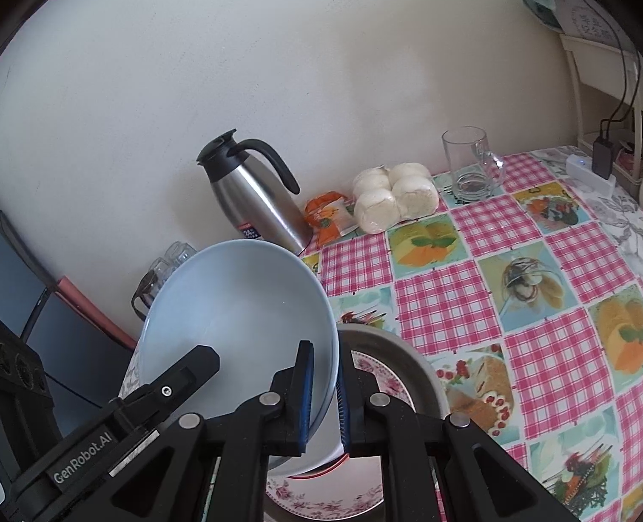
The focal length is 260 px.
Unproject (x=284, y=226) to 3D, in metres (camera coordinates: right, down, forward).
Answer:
(-0.070, -0.067, 0.491)

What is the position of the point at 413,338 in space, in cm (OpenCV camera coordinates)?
(11.2, 9.2, 29.2)

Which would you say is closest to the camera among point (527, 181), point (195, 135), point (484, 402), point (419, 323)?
point (484, 402)

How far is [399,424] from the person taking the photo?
0.200 feet

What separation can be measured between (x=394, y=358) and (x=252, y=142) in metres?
0.38

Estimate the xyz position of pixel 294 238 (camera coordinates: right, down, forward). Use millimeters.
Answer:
(-54, -44, 511)

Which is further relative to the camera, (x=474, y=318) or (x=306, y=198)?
(x=306, y=198)

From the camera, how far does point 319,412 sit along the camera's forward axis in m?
0.09

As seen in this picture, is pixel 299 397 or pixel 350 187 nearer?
pixel 299 397

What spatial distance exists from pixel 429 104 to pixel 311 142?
264 mm

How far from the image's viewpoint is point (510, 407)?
17.9cm

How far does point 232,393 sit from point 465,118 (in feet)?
1.99

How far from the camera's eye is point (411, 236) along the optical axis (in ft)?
1.33

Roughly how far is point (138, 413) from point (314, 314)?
0.09 meters

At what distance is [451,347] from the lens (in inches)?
10.23

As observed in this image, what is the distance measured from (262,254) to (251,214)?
13.44 inches

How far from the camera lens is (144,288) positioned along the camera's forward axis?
23.10 inches

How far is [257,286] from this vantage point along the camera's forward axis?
148 millimetres

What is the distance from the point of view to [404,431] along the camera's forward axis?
5.8 cm

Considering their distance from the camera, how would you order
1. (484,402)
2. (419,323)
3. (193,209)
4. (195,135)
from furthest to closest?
(193,209)
(195,135)
(419,323)
(484,402)

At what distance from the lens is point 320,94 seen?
0.45 metres

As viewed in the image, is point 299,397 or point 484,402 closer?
point 299,397

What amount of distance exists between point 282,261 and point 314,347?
0.151 ft
